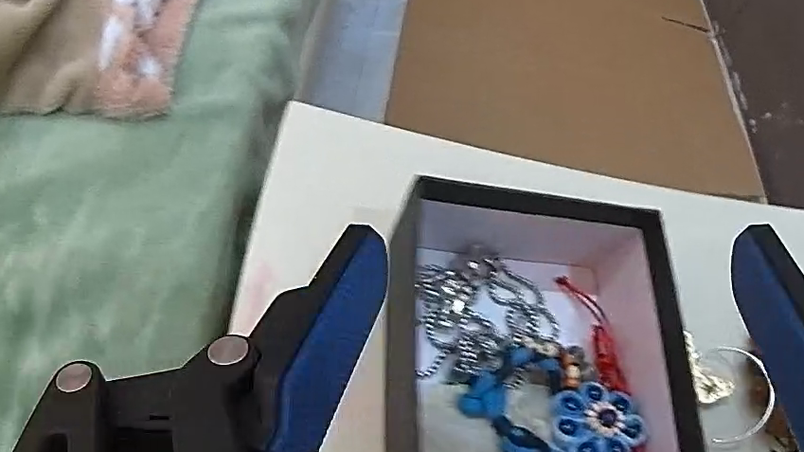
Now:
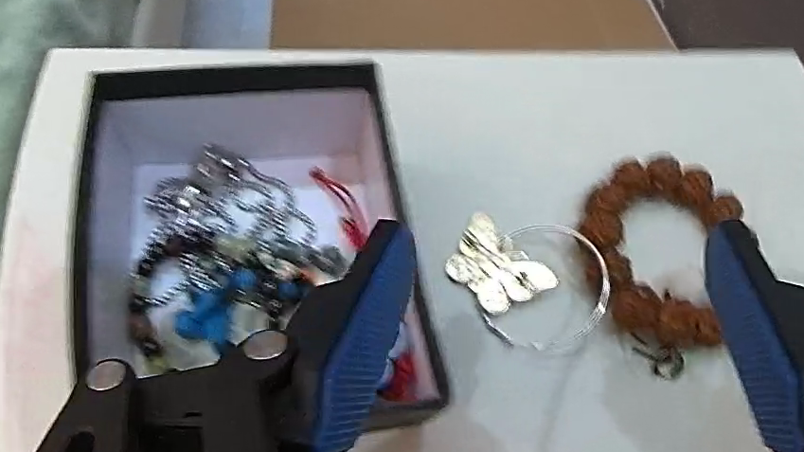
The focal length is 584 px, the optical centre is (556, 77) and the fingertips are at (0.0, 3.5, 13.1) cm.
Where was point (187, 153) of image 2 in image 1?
[455, 244]
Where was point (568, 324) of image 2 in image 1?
[734, 425]
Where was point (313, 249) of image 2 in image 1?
[561, 346]
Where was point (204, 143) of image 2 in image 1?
[472, 240]
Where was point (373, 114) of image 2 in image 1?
[644, 251]
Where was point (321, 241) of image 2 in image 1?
[565, 339]
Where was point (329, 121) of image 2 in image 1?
[587, 242]
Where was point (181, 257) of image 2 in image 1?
[449, 338]
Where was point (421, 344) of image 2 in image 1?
[673, 439]
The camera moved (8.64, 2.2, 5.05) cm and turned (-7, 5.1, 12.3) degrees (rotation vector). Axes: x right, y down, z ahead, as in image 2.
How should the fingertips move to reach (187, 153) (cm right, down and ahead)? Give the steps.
In image 1: (455, 244)
Lens distortion: too large to triangulate
Estimated depth ≈ 18.4 cm
Right of the camera ≈ -13.6 cm
Down from the camera ≈ 2.8 cm
From the fingertips = (right, down, depth) - fingertips = (-13.6, 2.8, 18.4) - (0.0, 3.5, 13.1) = (-13.6, -0.7, 5.3) cm
Between the fingers? no
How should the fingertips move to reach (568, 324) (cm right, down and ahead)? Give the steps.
In image 1: (734, 425)
Lens distortion: too large to triangulate
Estimated depth ≈ 20.5 cm
Right of the camera ≈ 0.5 cm
Down from the camera ≈ 9.2 cm
From the fingertips = (right, down, depth) - fingertips = (0.5, 9.2, 20.5) - (0.0, 3.5, 13.1) = (0.5, 5.7, 7.4) cm
Between the fingers? no
